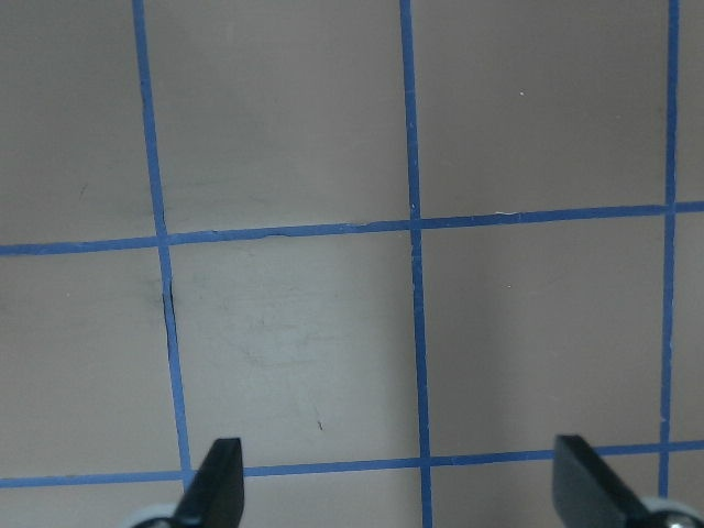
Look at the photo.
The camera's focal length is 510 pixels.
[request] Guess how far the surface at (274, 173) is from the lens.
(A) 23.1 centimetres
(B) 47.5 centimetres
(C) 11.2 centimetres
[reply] B
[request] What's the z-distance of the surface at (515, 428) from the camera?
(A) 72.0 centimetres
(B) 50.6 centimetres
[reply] B
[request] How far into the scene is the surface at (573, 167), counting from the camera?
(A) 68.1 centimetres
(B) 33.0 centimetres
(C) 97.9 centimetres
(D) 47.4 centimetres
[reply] D
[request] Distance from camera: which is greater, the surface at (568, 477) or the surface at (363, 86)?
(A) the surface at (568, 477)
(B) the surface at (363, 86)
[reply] B
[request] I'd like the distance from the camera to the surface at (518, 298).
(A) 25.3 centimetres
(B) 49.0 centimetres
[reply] B
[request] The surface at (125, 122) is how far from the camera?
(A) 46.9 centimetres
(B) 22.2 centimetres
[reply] A
